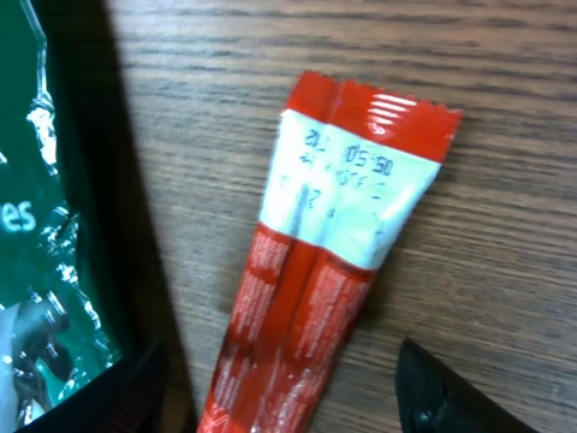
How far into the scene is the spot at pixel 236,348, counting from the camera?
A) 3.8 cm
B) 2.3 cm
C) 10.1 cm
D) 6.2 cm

C) 10.1 cm

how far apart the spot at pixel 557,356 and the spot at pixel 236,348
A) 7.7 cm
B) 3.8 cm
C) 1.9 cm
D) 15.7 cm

A) 7.7 cm

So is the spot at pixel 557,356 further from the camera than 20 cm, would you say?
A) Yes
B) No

B) No

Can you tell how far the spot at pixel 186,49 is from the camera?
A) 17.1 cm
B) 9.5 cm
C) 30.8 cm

B) 9.5 cm

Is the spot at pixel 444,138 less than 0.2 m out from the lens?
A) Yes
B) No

A) Yes

